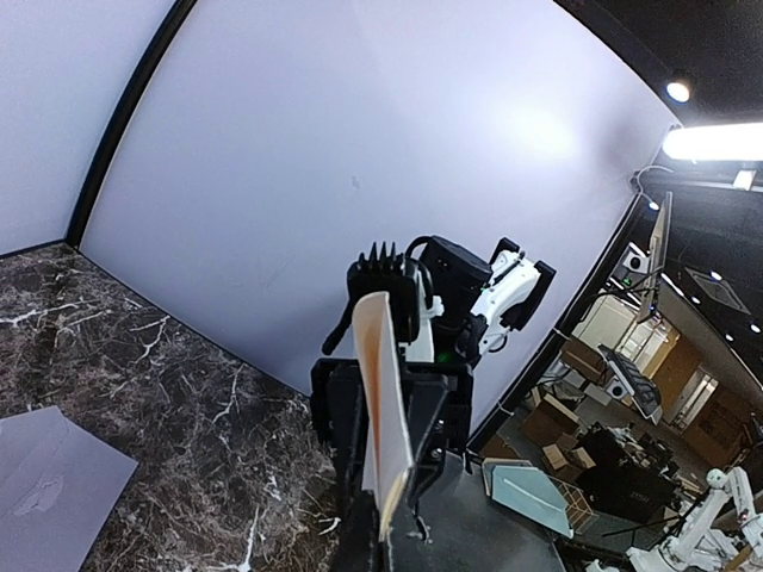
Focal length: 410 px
Follow the gripper's pointing line: does it get within 1 centimetre of the sheet at (379,381)?
no
Suppose you drive the end effector forward by 4 centimetres. Would you still come up short of the sheet at (379,381)?
no
